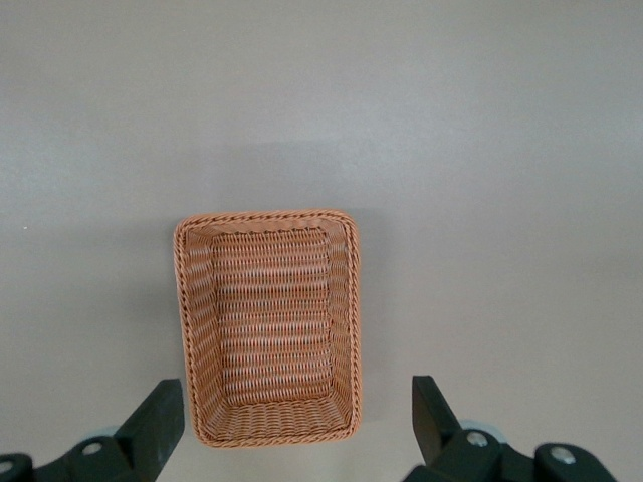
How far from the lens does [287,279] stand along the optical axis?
578mm

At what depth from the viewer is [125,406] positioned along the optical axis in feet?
1.949

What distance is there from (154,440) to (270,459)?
573 mm

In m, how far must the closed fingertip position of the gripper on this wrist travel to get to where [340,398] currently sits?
0.474

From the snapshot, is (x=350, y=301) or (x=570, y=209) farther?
(x=570, y=209)

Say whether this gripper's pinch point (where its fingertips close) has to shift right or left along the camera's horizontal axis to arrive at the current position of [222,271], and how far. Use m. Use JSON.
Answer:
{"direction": "left", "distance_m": 0.138}

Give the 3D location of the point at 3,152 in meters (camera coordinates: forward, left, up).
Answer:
(0.531, 0.441, 0.125)

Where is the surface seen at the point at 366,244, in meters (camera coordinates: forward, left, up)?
(0.577, -0.062, -0.003)

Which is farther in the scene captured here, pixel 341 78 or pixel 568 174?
pixel 568 174

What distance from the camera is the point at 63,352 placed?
57.8 centimetres

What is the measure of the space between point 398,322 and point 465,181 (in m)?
0.235

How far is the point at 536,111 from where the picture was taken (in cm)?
55.6

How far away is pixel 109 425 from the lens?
23.46 inches

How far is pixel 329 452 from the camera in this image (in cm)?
62.6

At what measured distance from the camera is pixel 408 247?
0.581m

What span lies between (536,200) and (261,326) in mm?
453

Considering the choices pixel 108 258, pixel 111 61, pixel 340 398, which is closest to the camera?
pixel 111 61

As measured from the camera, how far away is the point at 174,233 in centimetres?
51.0

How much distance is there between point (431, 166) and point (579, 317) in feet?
1.126

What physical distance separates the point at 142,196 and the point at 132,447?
497 mm

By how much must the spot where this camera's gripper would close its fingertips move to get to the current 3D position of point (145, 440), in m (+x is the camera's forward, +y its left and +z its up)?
(-0.046, 0.044, -0.001)

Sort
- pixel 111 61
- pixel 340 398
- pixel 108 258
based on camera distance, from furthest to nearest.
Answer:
pixel 340 398 > pixel 108 258 > pixel 111 61

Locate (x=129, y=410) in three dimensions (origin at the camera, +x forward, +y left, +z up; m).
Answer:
(0.595, 0.301, -0.259)

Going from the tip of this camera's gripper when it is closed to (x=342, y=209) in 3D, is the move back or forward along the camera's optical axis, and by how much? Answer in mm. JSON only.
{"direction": "forward", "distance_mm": 403}

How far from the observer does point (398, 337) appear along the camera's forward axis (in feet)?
1.980

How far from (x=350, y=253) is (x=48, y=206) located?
0.430 meters
